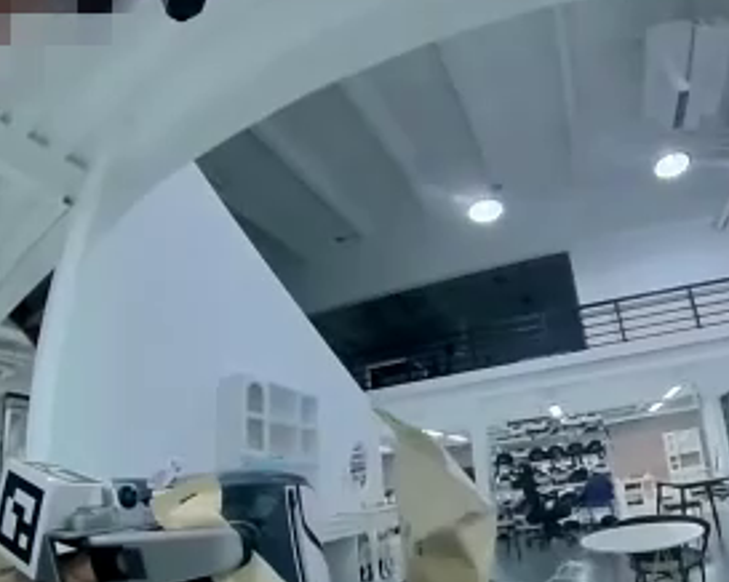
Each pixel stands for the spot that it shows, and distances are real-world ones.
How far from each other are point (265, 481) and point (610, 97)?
6436 mm

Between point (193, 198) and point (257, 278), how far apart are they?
954 millimetres

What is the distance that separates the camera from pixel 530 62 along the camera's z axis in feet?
16.64

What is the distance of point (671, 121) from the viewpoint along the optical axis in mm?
4404

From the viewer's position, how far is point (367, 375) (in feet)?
26.04

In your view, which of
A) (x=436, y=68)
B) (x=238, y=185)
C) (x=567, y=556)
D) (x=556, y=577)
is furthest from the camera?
(x=238, y=185)

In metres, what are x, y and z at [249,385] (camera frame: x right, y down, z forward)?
(-0.904, 0.705, 3.076)

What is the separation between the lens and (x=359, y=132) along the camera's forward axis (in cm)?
636.6

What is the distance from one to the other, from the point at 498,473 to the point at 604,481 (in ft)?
5.57

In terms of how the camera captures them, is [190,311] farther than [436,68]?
No

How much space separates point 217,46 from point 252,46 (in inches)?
8.14

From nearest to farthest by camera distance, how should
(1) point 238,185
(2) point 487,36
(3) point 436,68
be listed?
(2) point 487,36 < (3) point 436,68 < (1) point 238,185

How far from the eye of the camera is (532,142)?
621.6 cm

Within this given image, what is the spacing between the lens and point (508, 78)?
535.2 centimetres

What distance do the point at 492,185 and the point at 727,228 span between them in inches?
170.48

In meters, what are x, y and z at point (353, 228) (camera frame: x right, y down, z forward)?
(-0.221, -1.242, 8.169)

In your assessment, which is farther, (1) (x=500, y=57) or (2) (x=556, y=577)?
(1) (x=500, y=57)

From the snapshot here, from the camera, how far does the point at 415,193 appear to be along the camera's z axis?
7561 mm

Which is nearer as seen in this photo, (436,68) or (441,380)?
(436,68)

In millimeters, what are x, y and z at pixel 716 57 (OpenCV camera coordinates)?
(3872, -3054, 3465)

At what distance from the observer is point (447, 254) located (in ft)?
24.99

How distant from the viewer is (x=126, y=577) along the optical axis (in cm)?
20.0

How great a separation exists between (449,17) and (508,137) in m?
5.59
